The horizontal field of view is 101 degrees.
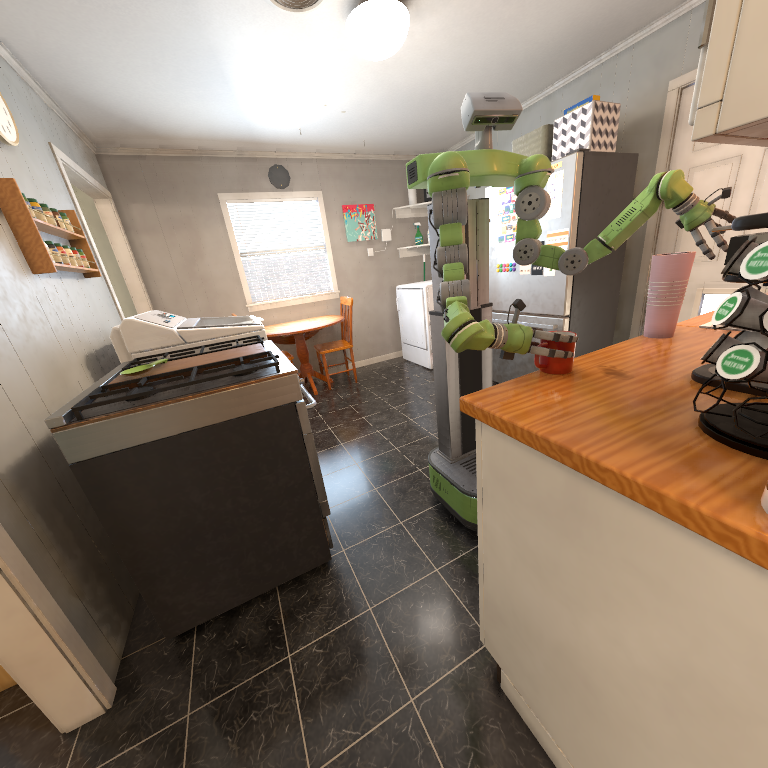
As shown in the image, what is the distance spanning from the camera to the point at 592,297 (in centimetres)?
230.6

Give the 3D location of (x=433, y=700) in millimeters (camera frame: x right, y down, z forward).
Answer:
(147, 940, 925)

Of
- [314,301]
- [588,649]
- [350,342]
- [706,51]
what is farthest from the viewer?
[314,301]

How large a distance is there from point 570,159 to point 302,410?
2219mm

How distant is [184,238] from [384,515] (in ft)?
10.486

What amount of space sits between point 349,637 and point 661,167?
3240 mm

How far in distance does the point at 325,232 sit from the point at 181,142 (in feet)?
4.725

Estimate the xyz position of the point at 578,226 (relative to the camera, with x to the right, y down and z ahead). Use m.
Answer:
(1.281, -1.037, 2.051)

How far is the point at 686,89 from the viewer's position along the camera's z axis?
6.301ft

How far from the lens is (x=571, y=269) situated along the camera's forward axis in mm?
1163

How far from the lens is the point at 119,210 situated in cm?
278.4

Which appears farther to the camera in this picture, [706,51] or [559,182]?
[559,182]

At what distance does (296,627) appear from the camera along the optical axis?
116.6cm

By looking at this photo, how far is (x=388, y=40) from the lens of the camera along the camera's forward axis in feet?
5.160

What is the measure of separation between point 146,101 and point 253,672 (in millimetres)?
3253

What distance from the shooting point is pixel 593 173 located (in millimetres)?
1984

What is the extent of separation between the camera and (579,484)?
50.9 cm

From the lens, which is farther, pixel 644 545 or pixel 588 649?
pixel 588 649

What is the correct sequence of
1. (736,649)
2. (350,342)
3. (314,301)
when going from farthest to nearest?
(314,301) → (350,342) → (736,649)

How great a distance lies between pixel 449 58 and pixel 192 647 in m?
3.426

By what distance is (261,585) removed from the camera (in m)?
1.264

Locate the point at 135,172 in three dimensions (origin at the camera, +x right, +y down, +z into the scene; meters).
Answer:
(-2.206, -1.877, 2.765)

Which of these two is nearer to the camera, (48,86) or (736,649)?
(736,649)
